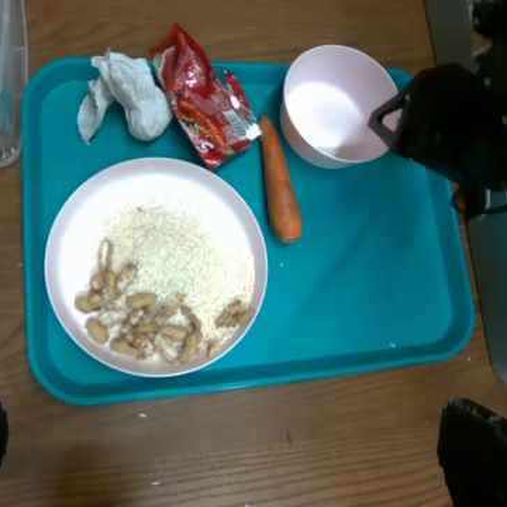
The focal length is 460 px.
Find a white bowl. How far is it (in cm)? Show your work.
Pixel: (340, 85)
Endpoints: (327, 168), (347, 47)
Span in the image = √((347 − 327)² + (168 − 47)²) = 123 px
Real span ≈ 12.1 cm
Distance from the camera = focal length × real span / span in the image = 460 × 12.1 / 123 = 45.3 cm
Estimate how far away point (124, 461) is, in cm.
36.7
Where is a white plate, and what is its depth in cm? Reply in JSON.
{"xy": [152, 180], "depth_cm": 40.5}
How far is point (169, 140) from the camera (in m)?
0.426
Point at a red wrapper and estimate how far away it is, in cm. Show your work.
Pixel: (209, 100)
Endpoints: (167, 37), (240, 151)
Span in the image = √((240 − 167)² + (151 − 37)²) = 135 px
Real span ≈ 12.0 cm
Distance from the camera = focal length × real span / span in the image = 460 × 12.0 / 135 = 40.9 cm
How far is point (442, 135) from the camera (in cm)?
31.9
